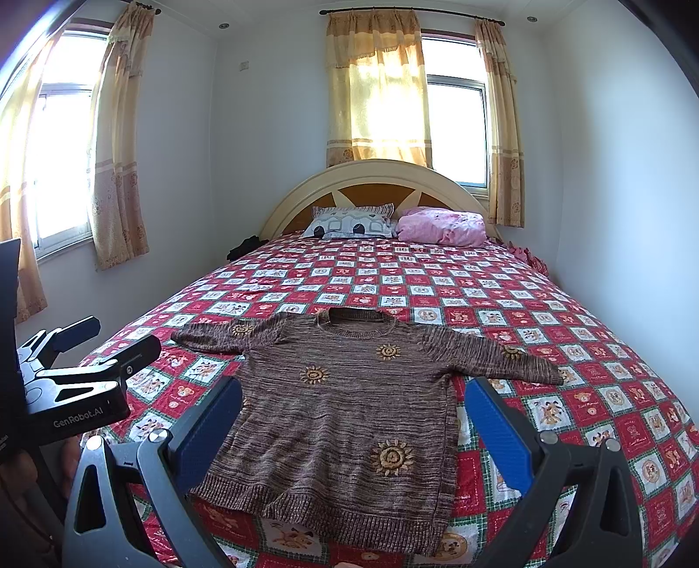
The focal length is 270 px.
The distance from the camera to the spot at (336, 202) is 1.9 meters.
distance from the spot at (167, 150) to the spot at (556, 385) is roughly 2.3 meters
When the spot at (302, 366) and the spot at (462, 164) are compared by camera distance, the farther is the spot at (462, 164).
Of the spot at (287, 246) and the spot at (383, 523), the lower depth value goes to the spot at (383, 523).
The spot at (302, 366) and the spot at (462, 164) sit about 2.0 meters from each other.
Between the spot at (556, 385) and the spot at (167, 150), the object deeper in the scene is the spot at (167, 150).
